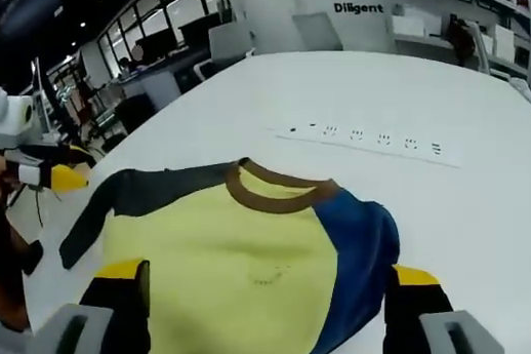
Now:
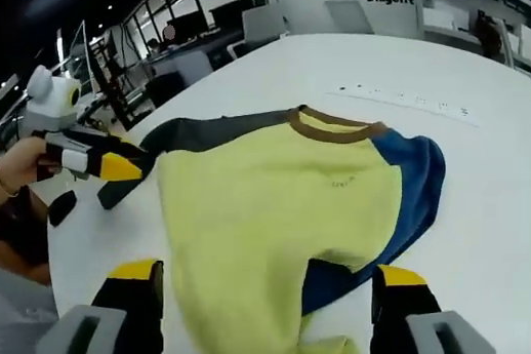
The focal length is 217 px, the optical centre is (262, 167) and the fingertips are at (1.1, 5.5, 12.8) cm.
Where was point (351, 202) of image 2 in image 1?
[278, 300]
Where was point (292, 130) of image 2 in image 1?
[228, 195]
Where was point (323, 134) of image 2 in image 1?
[260, 201]
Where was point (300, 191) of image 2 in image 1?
[231, 280]
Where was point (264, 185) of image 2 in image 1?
[195, 266]
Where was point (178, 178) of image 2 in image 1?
[120, 247]
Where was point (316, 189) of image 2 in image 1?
[247, 279]
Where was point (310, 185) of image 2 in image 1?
[241, 272]
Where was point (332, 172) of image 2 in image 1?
[267, 255]
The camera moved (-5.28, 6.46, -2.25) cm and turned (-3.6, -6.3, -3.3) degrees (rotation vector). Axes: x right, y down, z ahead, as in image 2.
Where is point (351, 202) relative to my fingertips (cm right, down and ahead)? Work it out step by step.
In image 1: (278, 300)
Lens distortion: too large to triangulate
Depth by eye ≈ 16.8 cm
Right of the camera ≈ 7.3 cm
Down from the camera ≈ 2.9 cm
From the fingertips = (right, down, depth) - fingertips = (7.3, 2.9, 16.8) - (1.1, 5.5, 12.8) = (6.2, -2.6, 4.0) cm
Between the fingers? no
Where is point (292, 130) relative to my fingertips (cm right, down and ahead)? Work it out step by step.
In image 1: (228, 195)
Lens distortion: small
Corrected for the turn = (228, 195) rotated by (3.6, 6.3, 3.3) degrees = (251, 180)
Disparity in y = 180 - 130 = 50 px
Pixels from centre = 180 - 167 = 13 px
Depth = (focal length * move down - pixels from centre * move ahead) / disparity = (217 * 6.46 - 13 * (-2.25)) / 50 = (1401.82 - (-29.25)) / 50 = 1431.07 / 50 = 28.6 cm
Right of the camera = (x - centre x) * depth / focal length = (292 - 262) * 28.6 / 217 = 4.0 cm
Down from the camera = (y - centre y) * depth / focal length = (130 - 167) * 28.6 / 217 = -4.9 cm
From the fingertips = (right, down, depth) - fingertips = (4.0, -4.9, 28.6) - (1.1, 5.5, 12.8) = (2.9, -10.4, 15.8) cm
Between the fingers? no
